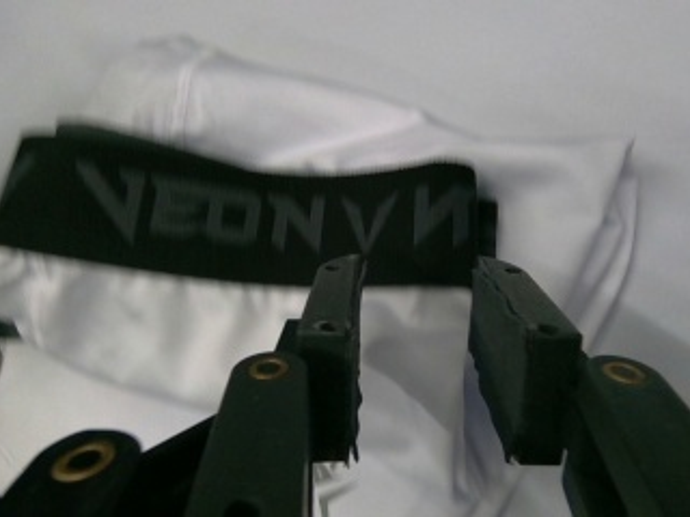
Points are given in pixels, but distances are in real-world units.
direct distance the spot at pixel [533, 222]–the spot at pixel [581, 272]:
1.8 centimeters
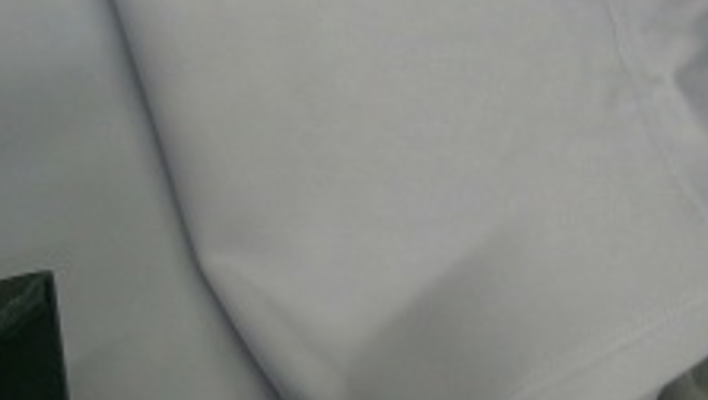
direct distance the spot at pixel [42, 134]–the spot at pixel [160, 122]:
2.0 centimeters
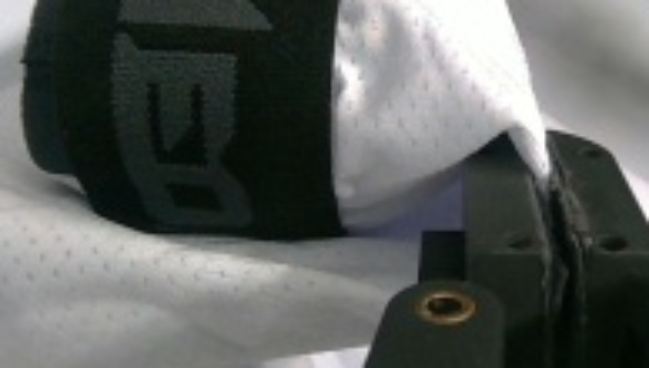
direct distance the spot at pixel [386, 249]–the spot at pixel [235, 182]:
2.4 centimeters
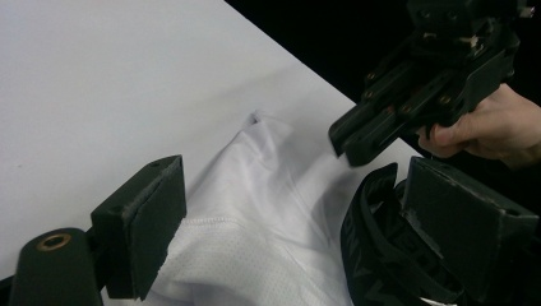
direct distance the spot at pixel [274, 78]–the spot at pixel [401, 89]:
18.7 centimeters
